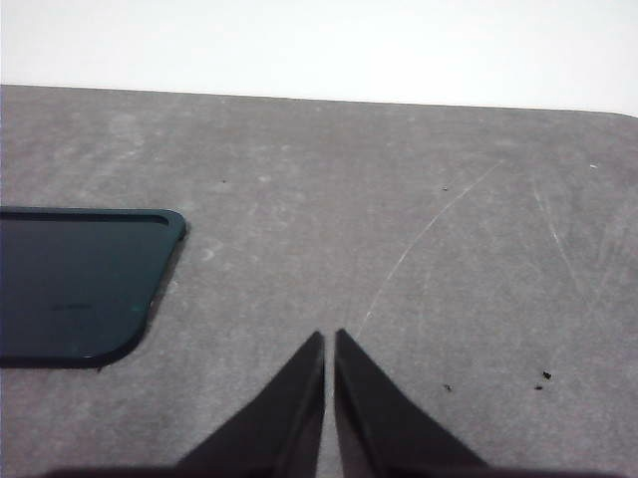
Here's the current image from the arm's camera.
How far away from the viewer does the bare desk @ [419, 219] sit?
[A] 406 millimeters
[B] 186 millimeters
[A] 406 millimeters
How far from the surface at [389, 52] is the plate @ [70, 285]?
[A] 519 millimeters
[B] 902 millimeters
[A] 519 millimeters
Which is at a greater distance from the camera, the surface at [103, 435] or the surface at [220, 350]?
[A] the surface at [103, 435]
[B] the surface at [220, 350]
[B] the surface at [220, 350]
